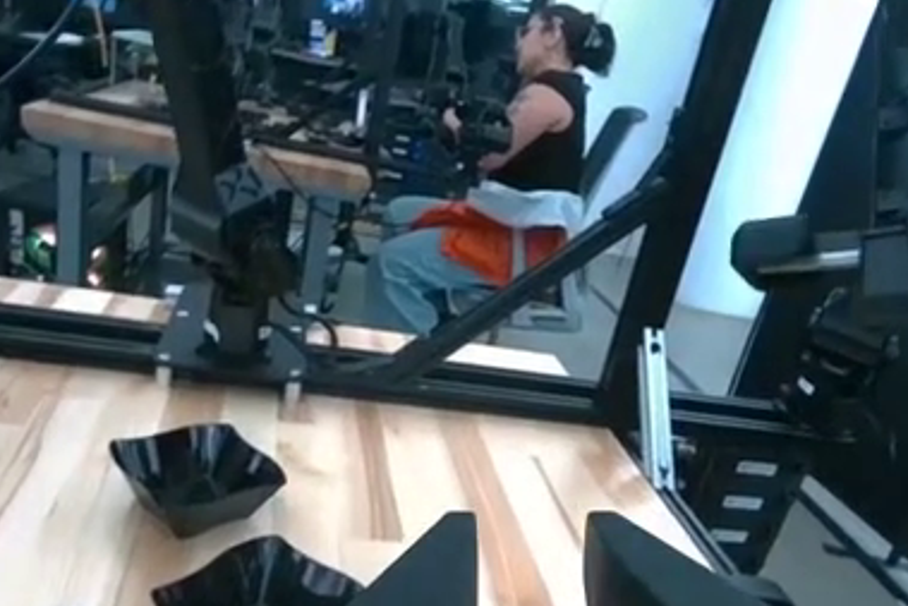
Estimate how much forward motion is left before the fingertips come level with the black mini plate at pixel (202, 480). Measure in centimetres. Roughly 37.3 cm.
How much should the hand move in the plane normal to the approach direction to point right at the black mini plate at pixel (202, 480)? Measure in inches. It's 7.3 in left and 6.3 in down.
